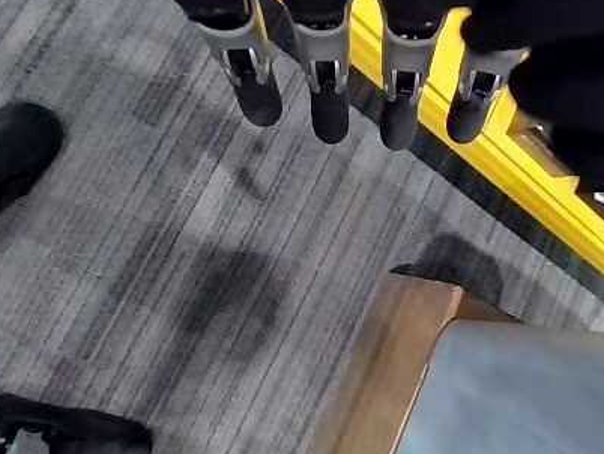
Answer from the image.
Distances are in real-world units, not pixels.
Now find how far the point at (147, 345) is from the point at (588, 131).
Straight line: 0.627 m.

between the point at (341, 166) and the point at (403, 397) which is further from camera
The point at (341, 166) sits farther back.

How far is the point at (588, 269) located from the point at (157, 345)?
Straight line: 0.785 m.

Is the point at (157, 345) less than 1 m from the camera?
Yes.

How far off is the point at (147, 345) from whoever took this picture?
Around 0.622 m.

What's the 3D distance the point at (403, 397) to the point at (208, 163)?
I'd say 0.397 m.

